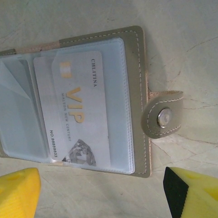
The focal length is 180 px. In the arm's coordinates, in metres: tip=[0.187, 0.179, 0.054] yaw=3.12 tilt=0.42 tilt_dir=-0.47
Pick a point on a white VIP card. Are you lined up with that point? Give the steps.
White VIP card: pixel (76, 107)
Going straight down, the gripper lands at: (122, 144)
Offset right in the picture ~ -0.034 m
Offset up in the picture ~ 0.026 m
Picture right, in the arm's axes = (cos(yaw), sin(yaw)) = (cos(3.12), sin(3.12)) = (-1.000, 0.022)
Picture up, in the arm's axes = (-sin(yaw), cos(yaw)) = (-0.022, -1.000)
Move = offset right * picture right + offset up * picture up = -0.034 * (-1.000, 0.022) + 0.026 * (-0.022, -1.000) = (0.033, -0.027) m
Goal = tip + move = (0.187, 0.179) + (0.033, -0.027) = (0.220, 0.152) m
Distance to move = sqrt(0.033**2 + (-0.027)**2) = 0.043 m
Lined up (within 0.02 m)? 0.043 >= 0.02, so no
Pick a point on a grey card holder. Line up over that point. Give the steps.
Grey card holder: pixel (15, 118)
Going straight down, the gripper lands at: (122, 144)
Offset right in the picture ~ -0.096 m
Offset up in the picture ~ 0.010 m
Picture right, in the arm's axes = (cos(yaw), sin(yaw)) = (cos(3.12), sin(3.12)) = (-1.000, 0.022)
Picture up, in the arm's axes = (-sin(yaw), cos(yaw)) = (-0.022, -1.000)
Move = offset right * picture right + offset up * picture up = -0.096 * (-1.000, 0.022) + 0.010 * (-0.022, -1.000) = (0.096, -0.012) m
Goal = tip + move = (0.187, 0.179) + (0.096, -0.012) = (0.283, 0.167) m
Distance to move = sqrt(0.096**2 + (-0.012)**2) = 0.097 m
Lined up before moving (within 0.02 m)? 0.097 >= 0.02, so no
